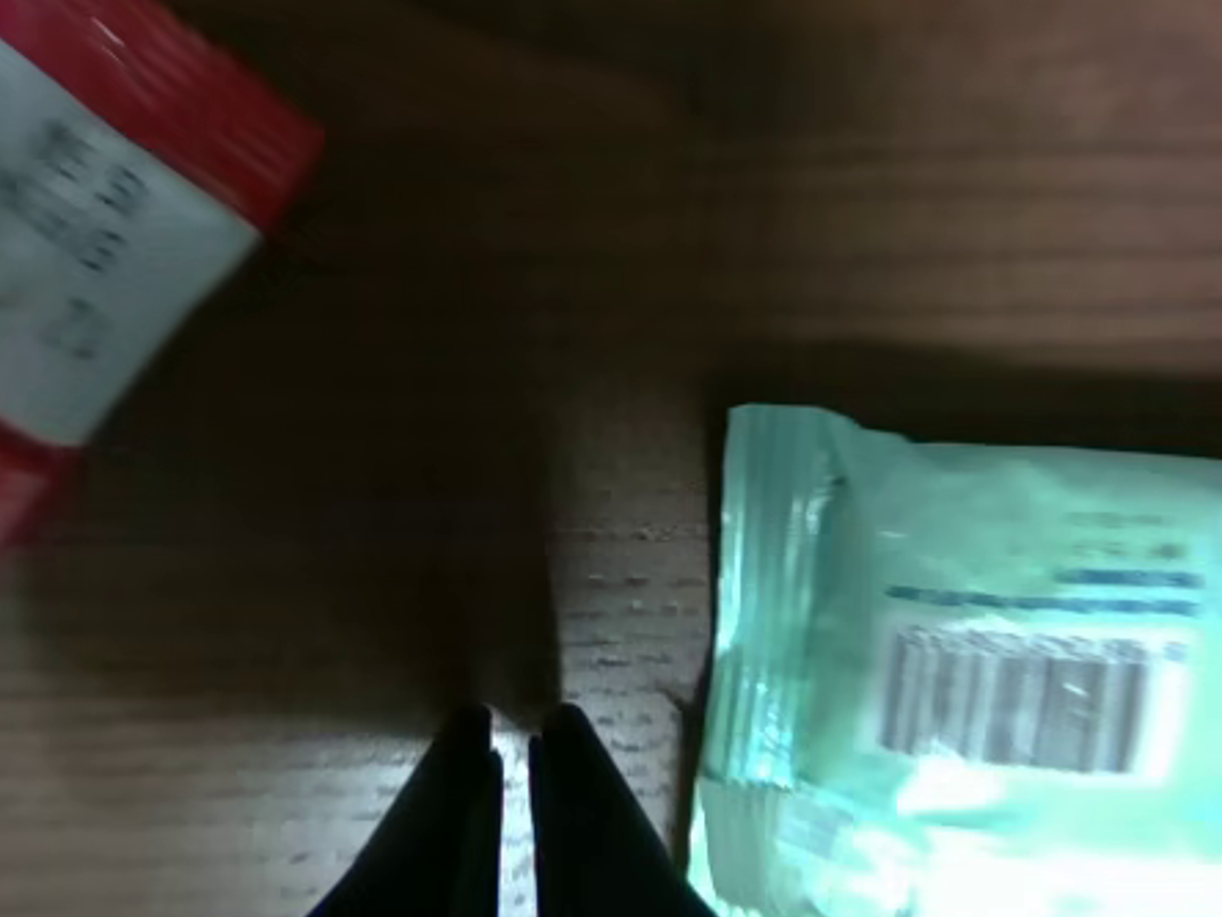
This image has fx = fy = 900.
(1) Moving sideways, through which edge could the barcode leave the frame after the shorter trip: right or left?
A: right
B: left
Solution: A
(2) Taking horizontal pixel position as a number rising toward the right, does the barcode score higher than the red stick packet at x=39, y=163?
A: no
B: yes
Solution: B
